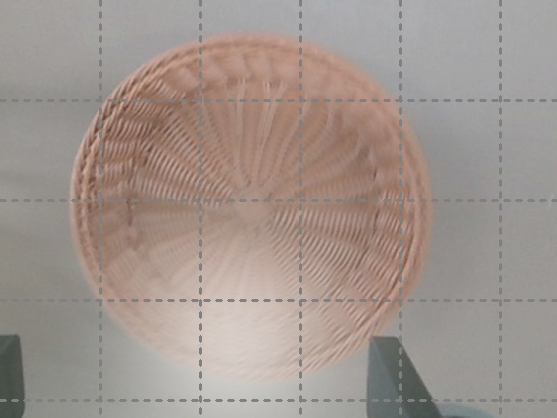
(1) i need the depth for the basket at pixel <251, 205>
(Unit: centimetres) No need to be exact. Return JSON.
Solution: {"answer_cm": 52}
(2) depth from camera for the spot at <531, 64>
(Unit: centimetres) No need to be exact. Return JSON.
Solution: {"answer_cm": 49}
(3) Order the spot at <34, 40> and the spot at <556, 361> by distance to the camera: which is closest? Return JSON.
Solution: {"answer": "spot at <34, 40>"}
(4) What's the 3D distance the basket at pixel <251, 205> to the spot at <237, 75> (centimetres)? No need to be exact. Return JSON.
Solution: {"answer_cm": 11}
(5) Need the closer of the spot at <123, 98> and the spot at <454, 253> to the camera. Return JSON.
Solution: {"answer": "spot at <123, 98>"}
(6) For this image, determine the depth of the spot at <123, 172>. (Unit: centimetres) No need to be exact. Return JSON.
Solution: {"answer_cm": 50}
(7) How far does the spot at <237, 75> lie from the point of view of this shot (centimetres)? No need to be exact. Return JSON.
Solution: {"answer_cm": 48}
